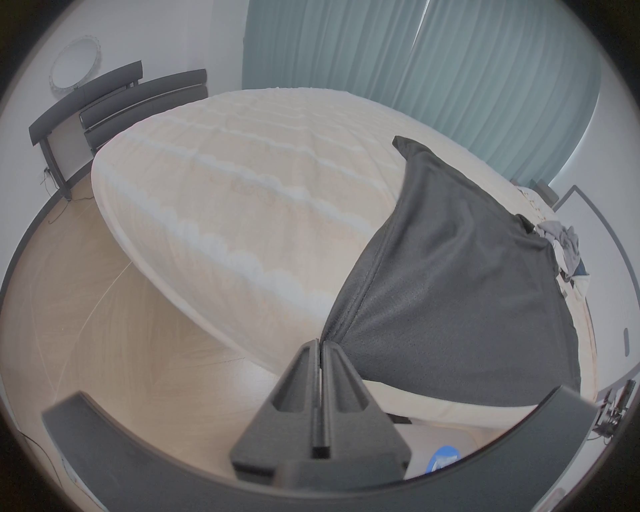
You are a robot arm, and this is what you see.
Question: Estimate the distance from the camera to the spot at column 378, row 202.
[A] 32.6 in
[B] 11.1 in
[C] 6.5 in
[D] 19.1 in
Answer: [C] 6.5 in

Question: Depth estimate for the spot at column 318, row 206, please.
[A] 18.2 in
[B] 8.3 in
[C] 5.6 in
[D] 12.3 in
Answer: [C] 5.6 in

Question: How far away from the viewer does the spot at column 290, row 289 sit?
[A] 17.7 in
[B] 36.4 in
[C] 8.6 in
[D] 4.2 in
Answer: [D] 4.2 in

Question: Find the real distance, not the image one, between the spot at column 252, row 185 and the spot at column 165, row 233.
[A] 15.4 in
[B] 7.2 in
[C] 3.3 in
Answer: [C] 3.3 in

Question: Give me the depth of the spot at column 165, row 233.
[A] 1.1 in
[B] 4.4 in
[C] 2.2 in
Answer: [B] 4.4 in

Question: How far does the camera sit from the spot at column 404, row 224?
[A] 5.6 in
[B] 9.2 in
Answer: [A] 5.6 in

